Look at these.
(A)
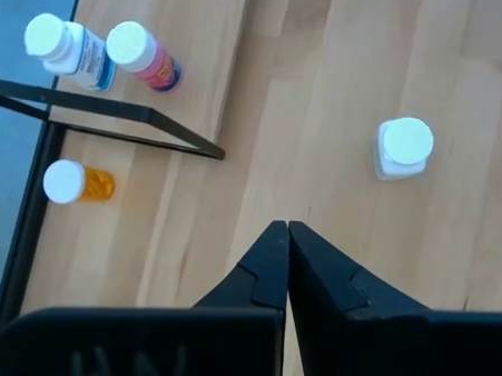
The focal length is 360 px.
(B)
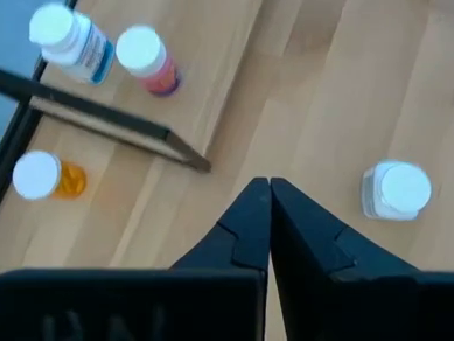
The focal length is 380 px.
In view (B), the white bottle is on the left.
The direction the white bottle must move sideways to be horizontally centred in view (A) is right.
